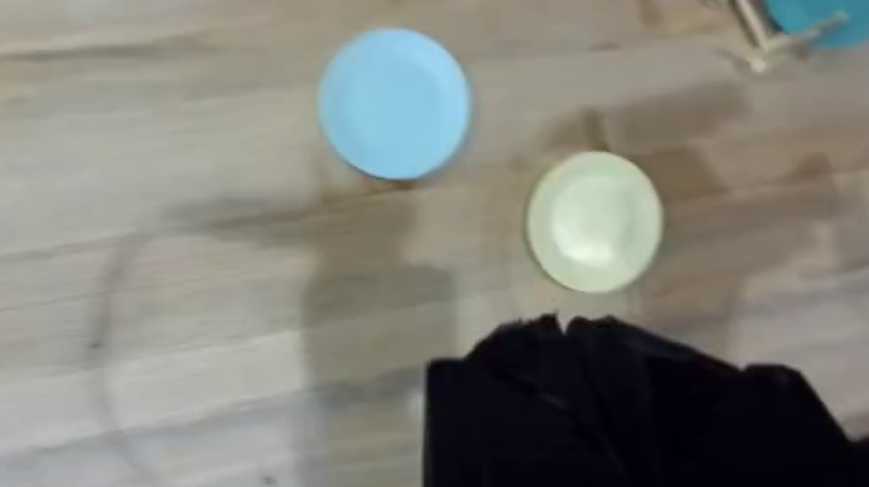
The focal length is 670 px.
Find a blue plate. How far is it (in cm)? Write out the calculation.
Position in the image: (393, 86)
Endpoints: (319, 103), (470, 103)
Span in pixels = 470 - 319 = 151 px
True span ≈ 11.6 cm
Depth = focal length * true span / span in pixels = 670 * 11.6 / 151 = 51.5 cm
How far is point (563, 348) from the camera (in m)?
0.17
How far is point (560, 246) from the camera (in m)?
0.54
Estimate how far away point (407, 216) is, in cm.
52.0
